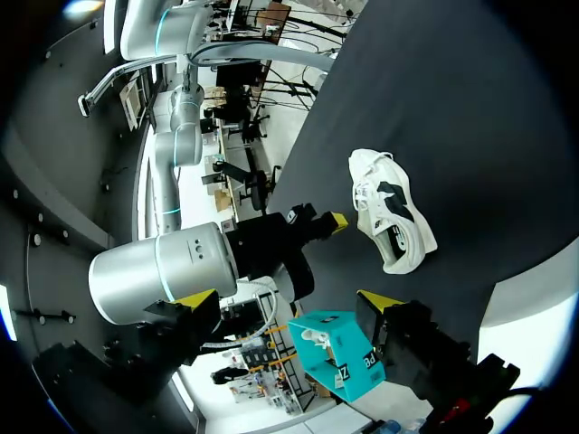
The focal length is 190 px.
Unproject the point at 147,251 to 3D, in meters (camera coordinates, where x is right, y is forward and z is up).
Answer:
(-0.148, 0.161, -0.032)

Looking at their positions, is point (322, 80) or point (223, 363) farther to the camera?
point (223, 363)

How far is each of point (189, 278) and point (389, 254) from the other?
0.338 meters

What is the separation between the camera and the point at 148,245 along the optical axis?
16.8 centimetres

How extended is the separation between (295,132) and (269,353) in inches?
127.06

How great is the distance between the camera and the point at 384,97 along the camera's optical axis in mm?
319

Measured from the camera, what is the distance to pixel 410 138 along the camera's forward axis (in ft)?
0.985

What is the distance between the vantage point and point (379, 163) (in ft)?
1.125

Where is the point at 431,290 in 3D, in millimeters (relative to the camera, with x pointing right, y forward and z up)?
(309, 303, -148)

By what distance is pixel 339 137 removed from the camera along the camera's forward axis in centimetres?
49.9

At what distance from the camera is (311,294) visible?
86.3 centimetres

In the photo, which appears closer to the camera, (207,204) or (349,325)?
(349,325)

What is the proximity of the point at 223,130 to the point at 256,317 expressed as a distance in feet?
12.105

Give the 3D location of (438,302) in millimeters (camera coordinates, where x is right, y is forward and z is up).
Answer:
(320, 284, -172)

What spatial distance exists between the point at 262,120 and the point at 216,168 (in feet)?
4.723

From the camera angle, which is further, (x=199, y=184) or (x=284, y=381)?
(x=199, y=184)

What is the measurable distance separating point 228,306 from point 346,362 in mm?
2548

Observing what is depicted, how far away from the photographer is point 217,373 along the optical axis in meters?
1.864

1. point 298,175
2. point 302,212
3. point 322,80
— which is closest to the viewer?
point 302,212

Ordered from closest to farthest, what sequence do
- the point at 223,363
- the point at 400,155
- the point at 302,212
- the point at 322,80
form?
1. the point at 302,212
2. the point at 400,155
3. the point at 322,80
4. the point at 223,363

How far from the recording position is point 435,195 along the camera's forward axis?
0.915 ft

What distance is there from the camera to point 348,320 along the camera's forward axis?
1.641ft

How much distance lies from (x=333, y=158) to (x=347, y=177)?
0.279 feet
